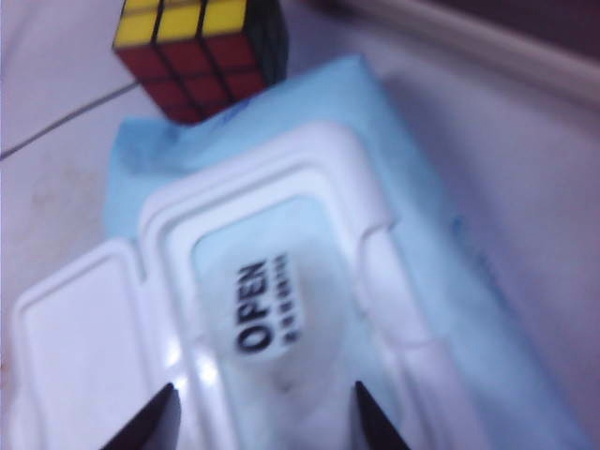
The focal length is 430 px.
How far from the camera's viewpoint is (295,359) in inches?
4.90

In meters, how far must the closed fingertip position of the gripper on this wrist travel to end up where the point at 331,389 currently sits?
0.030

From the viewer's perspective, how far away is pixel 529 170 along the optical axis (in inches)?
6.96

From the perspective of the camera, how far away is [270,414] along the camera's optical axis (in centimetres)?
12.1

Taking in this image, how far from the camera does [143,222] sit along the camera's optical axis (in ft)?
0.470

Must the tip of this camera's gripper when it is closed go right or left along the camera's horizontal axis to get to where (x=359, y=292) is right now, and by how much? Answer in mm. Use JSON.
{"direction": "right", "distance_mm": 25}

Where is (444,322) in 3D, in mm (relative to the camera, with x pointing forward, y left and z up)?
(118, -38, -27)

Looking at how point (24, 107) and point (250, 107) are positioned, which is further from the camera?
point (24, 107)

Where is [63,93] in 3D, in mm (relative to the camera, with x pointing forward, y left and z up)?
(256, 145, 78)

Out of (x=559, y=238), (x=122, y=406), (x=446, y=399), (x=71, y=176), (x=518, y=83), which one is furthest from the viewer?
(x=71, y=176)

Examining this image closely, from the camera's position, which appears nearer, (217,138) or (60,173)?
(217,138)

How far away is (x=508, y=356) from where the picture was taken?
11.5 centimetres

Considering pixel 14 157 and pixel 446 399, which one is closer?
pixel 446 399

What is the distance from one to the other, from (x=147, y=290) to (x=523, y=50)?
16.7cm

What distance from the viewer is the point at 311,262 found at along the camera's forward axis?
0.434 ft

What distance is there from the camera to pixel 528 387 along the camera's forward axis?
0.111m

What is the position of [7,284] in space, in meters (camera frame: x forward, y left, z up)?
(0.209, 0.146, -0.030)

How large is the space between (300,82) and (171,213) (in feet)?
0.227

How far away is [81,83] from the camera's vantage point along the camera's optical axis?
10.10 inches

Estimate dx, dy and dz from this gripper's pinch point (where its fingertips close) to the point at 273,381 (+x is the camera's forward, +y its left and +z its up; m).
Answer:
(0.028, 0.000, -0.008)

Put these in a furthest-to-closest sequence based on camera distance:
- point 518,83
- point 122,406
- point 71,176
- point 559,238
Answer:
point 71,176 > point 518,83 > point 559,238 > point 122,406

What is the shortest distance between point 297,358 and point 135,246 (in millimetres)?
67

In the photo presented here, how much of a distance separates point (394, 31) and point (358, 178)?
0.388 ft

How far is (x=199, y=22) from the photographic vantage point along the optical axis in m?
0.168

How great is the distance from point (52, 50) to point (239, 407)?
26.5 cm

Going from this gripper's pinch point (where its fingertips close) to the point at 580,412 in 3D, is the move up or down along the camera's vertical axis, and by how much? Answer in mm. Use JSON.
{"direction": "down", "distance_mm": 25}

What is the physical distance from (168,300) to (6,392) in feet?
0.372
